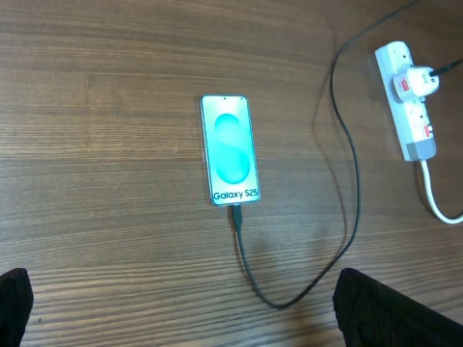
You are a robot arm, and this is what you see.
closest to cam between the white plug at pixel (415,85) and the phone at pixel (227,120)? Answer: phone
Give an estimate of the overall length of the phone at pixel (227,120). (Unit: centimetres) Digits only. Answer: 14.5
Estimate the distance that separates the white plug at pixel (415,85) and the phone at pixel (227,120). (Unit: centimetres) Digits only. Answer: 32.4
